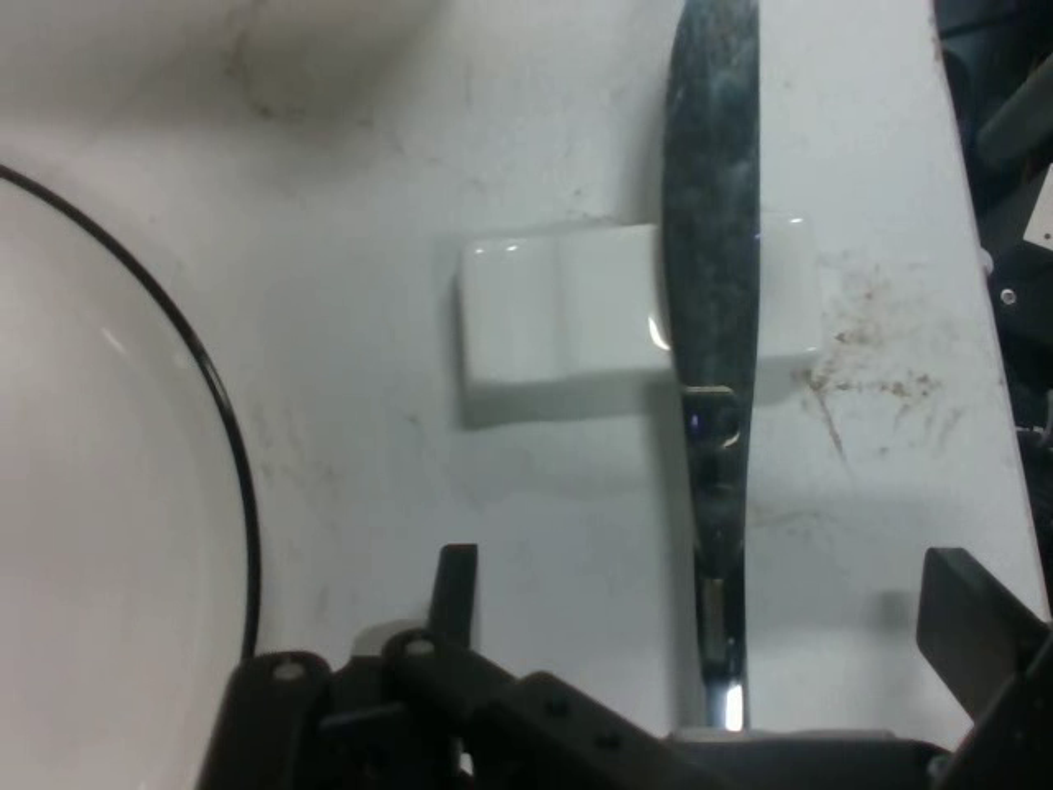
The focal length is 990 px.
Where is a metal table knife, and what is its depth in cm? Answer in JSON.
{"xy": [711, 171], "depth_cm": 19.0}
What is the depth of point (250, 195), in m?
0.217
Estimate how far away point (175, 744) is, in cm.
19.8
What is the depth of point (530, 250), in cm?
19.9
